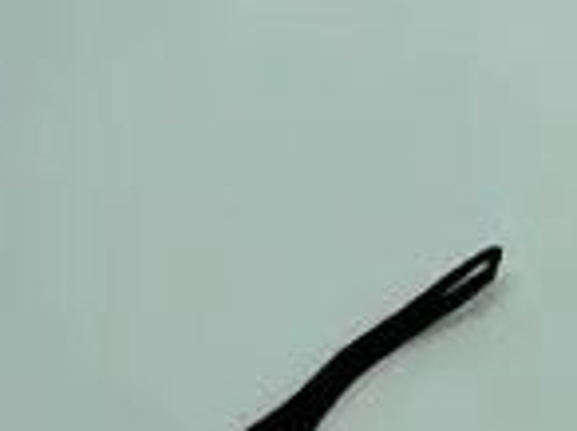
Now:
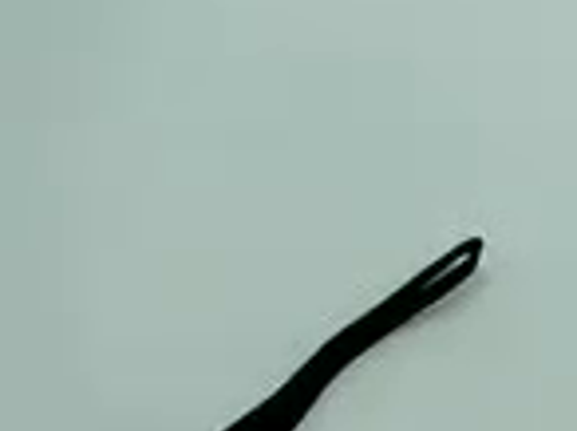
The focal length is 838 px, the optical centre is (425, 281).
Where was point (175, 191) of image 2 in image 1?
[194, 193]
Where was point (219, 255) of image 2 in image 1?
[236, 257]
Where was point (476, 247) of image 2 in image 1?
[494, 255]
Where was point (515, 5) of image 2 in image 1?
[538, 9]
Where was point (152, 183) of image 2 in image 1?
[170, 185]
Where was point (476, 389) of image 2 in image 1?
[491, 396]
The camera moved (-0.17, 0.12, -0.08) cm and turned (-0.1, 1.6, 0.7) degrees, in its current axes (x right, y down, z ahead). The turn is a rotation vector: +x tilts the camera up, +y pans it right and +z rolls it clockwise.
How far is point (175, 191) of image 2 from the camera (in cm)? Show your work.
In image 1: (194, 193)
Lens distortion: too large to triangulate
Depth ≈ 25.9 cm
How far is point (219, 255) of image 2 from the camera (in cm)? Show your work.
In image 1: (236, 257)
Lens distortion: small
Without the rotation = (236, 257) rotated by (0.1, -1.6, -0.7) degrees = (211, 258)
Disparity in x = 211 - 219 = -8 px, too small to triangulate
Depth ≈ 24.2 cm
